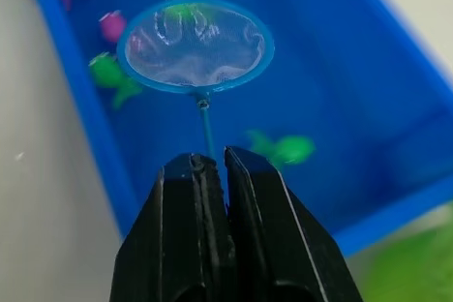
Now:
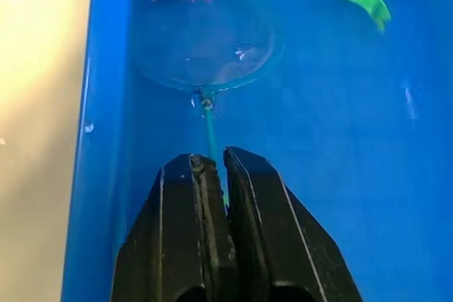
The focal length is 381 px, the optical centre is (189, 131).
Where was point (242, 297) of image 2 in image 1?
on the gripper
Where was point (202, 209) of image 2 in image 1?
on the gripper
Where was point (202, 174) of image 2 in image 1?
on the gripper
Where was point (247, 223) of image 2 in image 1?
on the gripper
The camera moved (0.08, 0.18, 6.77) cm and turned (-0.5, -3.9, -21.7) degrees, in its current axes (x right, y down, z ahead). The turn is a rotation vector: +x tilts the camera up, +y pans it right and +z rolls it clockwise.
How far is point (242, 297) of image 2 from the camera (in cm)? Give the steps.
Same point in image 1: it moves with the camera, so can't triangulate
Estimated depth ≈ 6.3 cm
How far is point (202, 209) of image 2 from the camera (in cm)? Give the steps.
Same point in image 1: it moves with the camera, so can't triangulate
Estimated depth ≈ 6.9 cm
